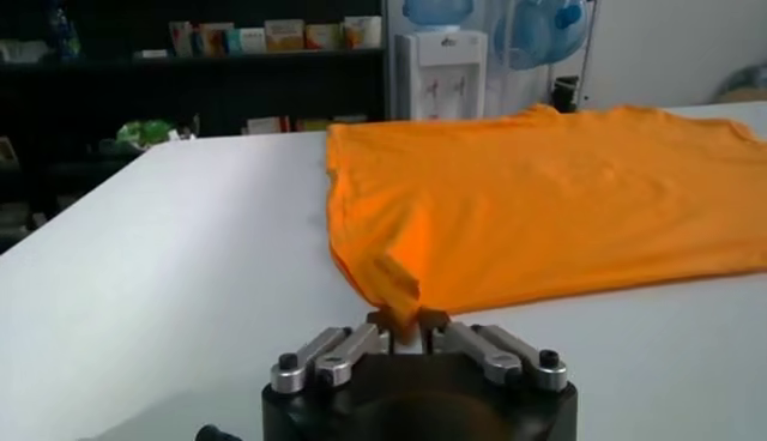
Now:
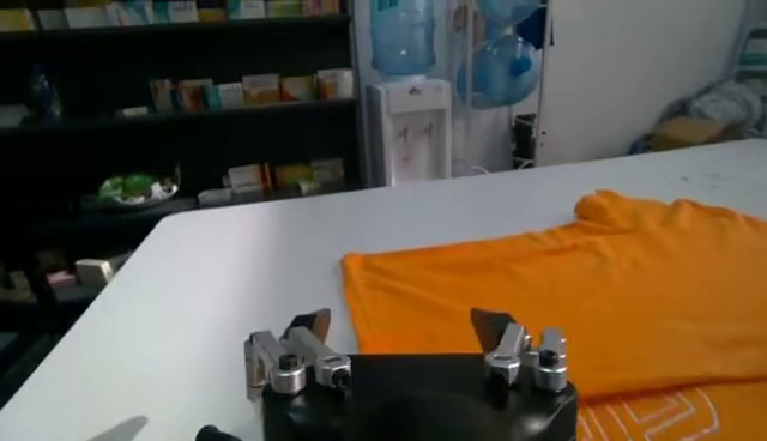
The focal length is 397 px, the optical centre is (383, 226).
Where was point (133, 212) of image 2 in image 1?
hidden
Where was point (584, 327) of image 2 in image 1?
[651, 277]
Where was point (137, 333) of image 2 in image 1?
[93, 251]
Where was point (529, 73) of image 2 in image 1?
[577, 26]
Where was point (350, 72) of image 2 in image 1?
[379, 19]
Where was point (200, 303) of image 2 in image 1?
[175, 226]
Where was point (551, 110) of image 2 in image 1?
[596, 76]
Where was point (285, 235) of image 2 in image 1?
[286, 164]
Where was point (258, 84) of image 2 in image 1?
[281, 30]
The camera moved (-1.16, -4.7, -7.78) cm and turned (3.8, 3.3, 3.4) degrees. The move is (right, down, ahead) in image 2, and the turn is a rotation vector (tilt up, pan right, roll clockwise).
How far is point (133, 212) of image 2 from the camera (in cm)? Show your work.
Same point in image 1: hidden, so can't triangulate
Depth ≈ 160.8 cm
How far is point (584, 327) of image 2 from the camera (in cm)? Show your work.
Same point in image 1: (651, 277)
Lens distortion: small
Corrected for the turn = (651, 277) rotated by (-3.8, -3.3, -3.4) degrees = (624, 287)
Parallax in x = 624 − 584 = 40 px
Pixels from centre = 624 − 383 = 241 px
Depth = (focal length × move right − pixels from centre × move ahead) / parallax = (397 × (-1.16) − 241 × (-7.78)) / 40 = (-460.52 − (-1874.98)) / 40 = 1414.46 / 40 = 35.4 cm
